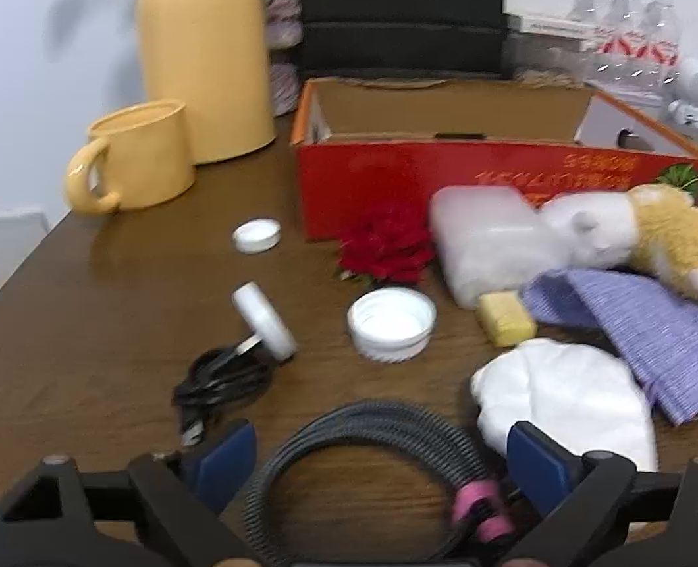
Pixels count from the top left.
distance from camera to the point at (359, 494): 17.7 centimetres
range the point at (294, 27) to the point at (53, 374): 50.5 centimetres
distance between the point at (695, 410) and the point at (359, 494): 15.8 centimetres
